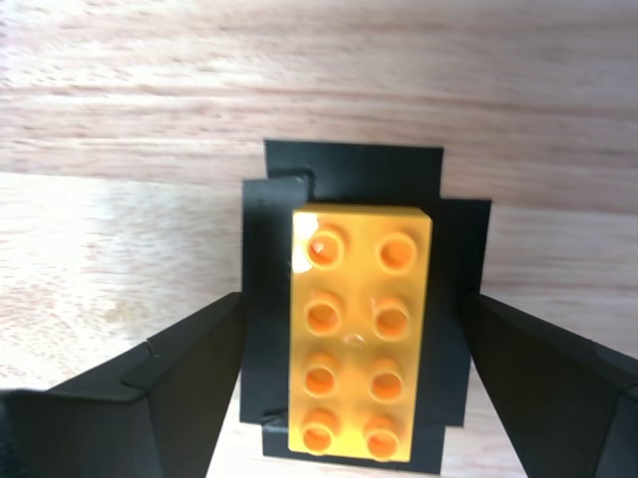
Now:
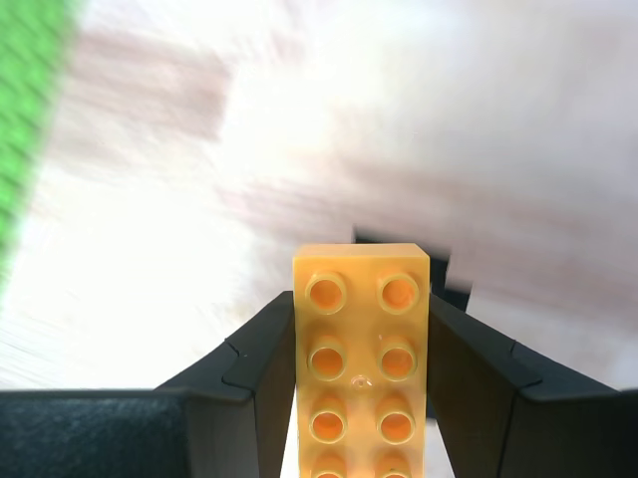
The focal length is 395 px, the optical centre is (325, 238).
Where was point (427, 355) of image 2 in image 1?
on the gripper
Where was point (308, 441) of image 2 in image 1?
moved
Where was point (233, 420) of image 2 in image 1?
on the gripper
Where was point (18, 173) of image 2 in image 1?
out of view
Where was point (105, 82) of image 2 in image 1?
out of view
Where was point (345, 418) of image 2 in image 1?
moved
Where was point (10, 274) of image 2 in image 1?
out of view
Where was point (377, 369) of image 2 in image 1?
moved
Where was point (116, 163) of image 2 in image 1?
out of view
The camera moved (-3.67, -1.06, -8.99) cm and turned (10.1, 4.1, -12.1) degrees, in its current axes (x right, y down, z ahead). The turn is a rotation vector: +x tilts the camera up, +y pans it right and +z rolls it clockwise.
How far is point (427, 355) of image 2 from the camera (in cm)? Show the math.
Same point in image 1: it moves with the camera, so can't triangulate
Depth ≈ 9.3 cm
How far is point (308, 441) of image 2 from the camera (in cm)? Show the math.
Same point in image 1: it moved, so can't triangulate
Depth ≈ 9.9 cm
